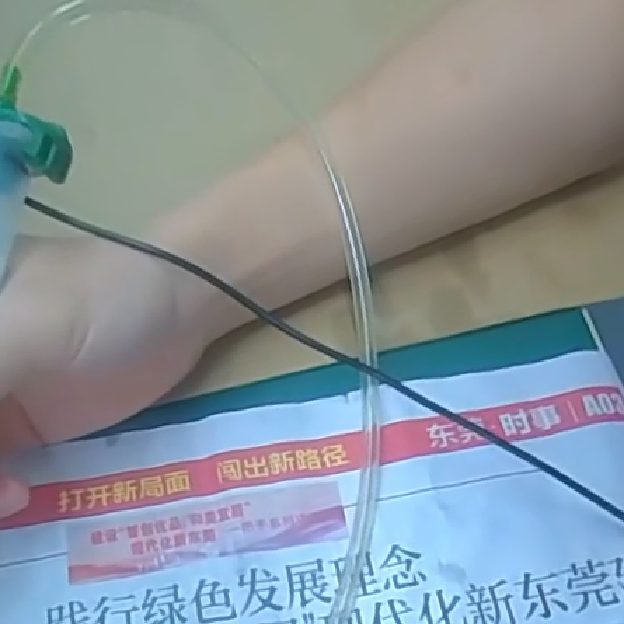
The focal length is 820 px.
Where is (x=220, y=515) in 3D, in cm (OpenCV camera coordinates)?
(-3.3, 7.3, 28.4)

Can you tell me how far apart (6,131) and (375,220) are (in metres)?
0.138

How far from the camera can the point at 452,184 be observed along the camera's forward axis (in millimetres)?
334

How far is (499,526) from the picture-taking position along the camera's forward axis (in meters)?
0.277

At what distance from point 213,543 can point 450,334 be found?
12.9cm

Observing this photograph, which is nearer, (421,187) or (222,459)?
(222,459)

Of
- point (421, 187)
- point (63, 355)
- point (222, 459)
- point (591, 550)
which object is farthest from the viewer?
point (421, 187)

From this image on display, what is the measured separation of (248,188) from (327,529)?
0.427 ft

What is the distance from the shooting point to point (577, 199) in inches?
15.05

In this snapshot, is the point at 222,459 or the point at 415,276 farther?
the point at 415,276

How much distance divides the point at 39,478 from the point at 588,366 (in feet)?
0.701

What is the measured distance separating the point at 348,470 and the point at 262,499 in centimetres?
3.4

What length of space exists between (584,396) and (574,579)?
0.076 m

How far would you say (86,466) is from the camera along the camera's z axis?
29.9 cm

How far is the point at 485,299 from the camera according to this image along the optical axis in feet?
1.126

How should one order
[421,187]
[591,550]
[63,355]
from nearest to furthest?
[63,355] → [591,550] → [421,187]

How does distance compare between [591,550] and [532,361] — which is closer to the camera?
[591,550]

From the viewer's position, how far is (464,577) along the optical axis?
0.265 meters

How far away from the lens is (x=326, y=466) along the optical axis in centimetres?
29.7

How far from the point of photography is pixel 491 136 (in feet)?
1.098

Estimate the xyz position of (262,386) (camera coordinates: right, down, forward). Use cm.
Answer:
(-1.9, 3.0, 31.9)

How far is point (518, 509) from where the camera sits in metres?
0.281

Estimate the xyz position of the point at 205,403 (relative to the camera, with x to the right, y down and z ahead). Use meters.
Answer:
(-0.042, 0.036, 0.316)
